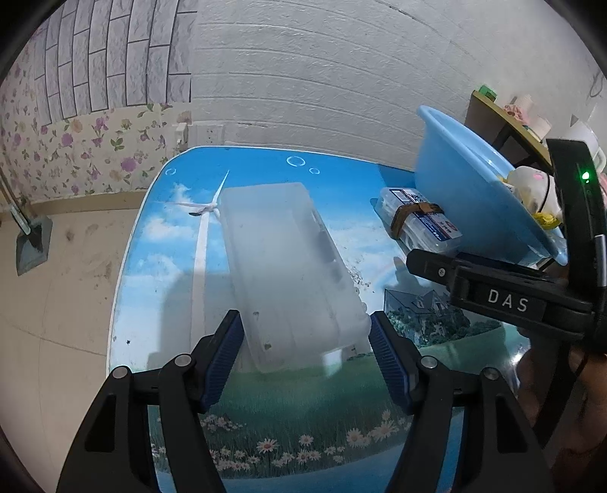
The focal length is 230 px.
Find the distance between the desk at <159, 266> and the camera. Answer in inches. 5
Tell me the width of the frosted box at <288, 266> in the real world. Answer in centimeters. 6
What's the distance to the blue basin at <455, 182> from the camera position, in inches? 7
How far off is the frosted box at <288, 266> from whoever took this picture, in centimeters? 12
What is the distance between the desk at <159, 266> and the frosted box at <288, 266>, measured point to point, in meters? 0.09
